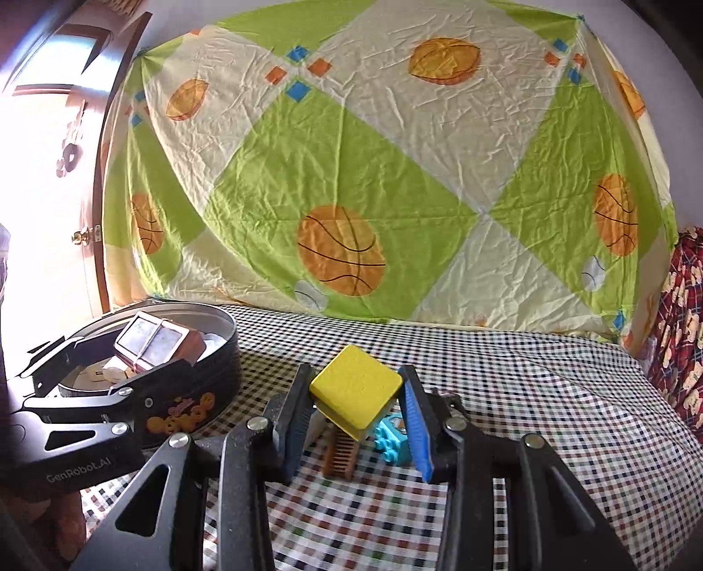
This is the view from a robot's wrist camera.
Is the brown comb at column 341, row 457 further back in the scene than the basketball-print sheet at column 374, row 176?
no
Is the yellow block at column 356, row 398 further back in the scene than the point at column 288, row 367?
no
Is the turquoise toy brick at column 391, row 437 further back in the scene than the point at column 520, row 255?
no
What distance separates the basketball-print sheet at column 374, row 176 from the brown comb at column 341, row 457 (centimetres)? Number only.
39.3
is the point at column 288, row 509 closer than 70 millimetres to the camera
no
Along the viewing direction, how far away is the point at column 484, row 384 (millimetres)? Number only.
303
